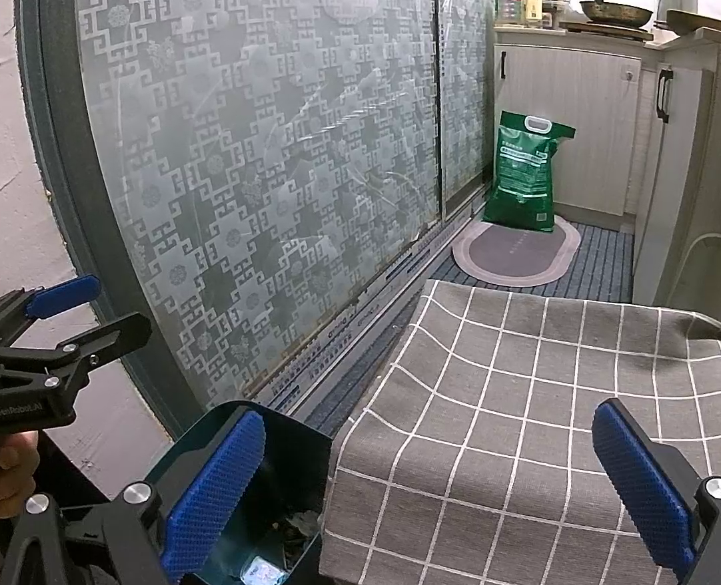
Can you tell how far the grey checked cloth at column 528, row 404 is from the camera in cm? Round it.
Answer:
I'd estimate 26 cm.
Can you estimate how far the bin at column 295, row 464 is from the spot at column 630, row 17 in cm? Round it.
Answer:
That's roughly 172 cm.
